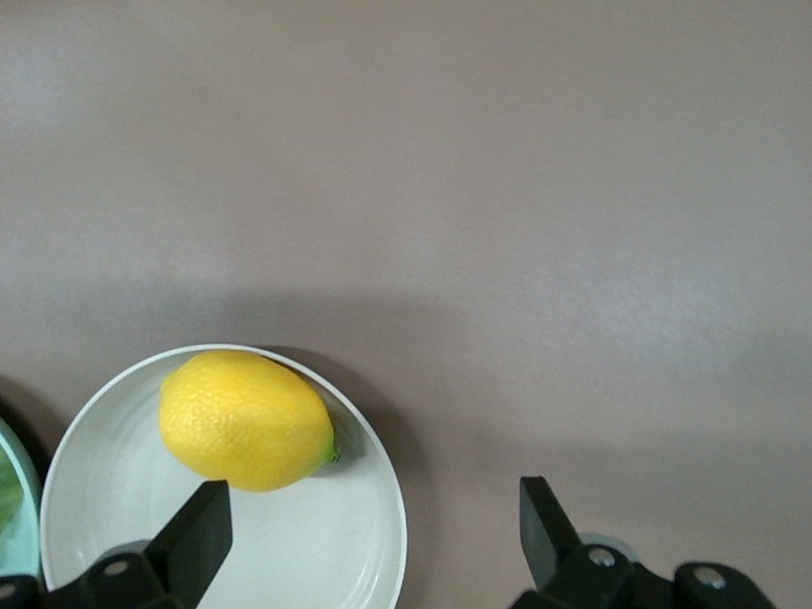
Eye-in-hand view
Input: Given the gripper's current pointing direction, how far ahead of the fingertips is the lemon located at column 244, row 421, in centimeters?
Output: 6 centimeters.
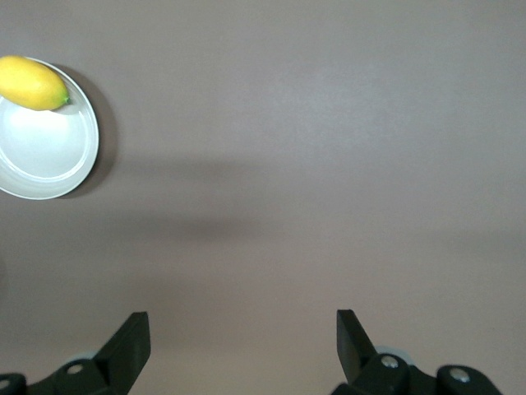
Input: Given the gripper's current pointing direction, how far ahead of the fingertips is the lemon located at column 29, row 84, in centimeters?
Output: 26 centimeters.
